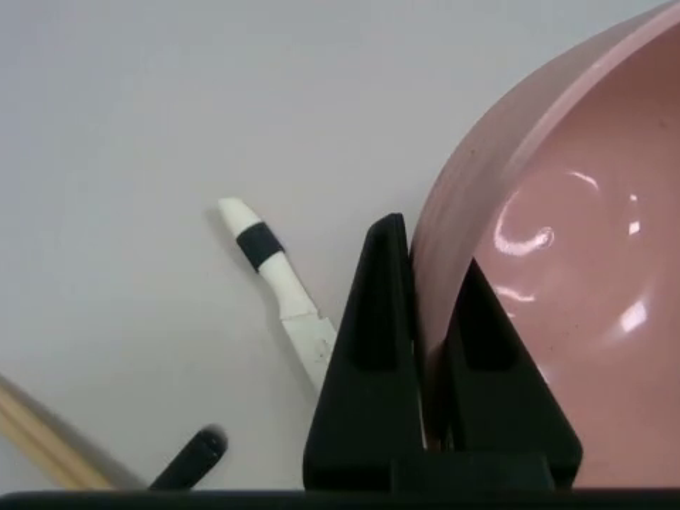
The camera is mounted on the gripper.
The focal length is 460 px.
(1) Is it the case that the surface at (265, 122) lies farther from the camera than the pink bowl @ (638, 242)? Return a boolean.
Solution: True
(2) Is it the case that the surface at (344, 265) lies farther from the camera than the surface at (395, 255)? Return a boolean.
Solution: True
(3) Is it the case that the surface at (271, 80) lies farther from the camera than the surface at (663, 350)? Return a boolean.
Solution: True
(4) Is it the case that the surface at (54, 330) lies farther from the camera than the surface at (461, 302)? Return a boolean.
Solution: True
(5) In the actual world, the pink bowl @ (638, 242) is how far from the surface at (54, 330)? [metres] Answer in a sentence.
Solution: The real-world distance between the pink bowl @ (638, 242) and the surface at (54, 330) is approximately 0.311 metres.
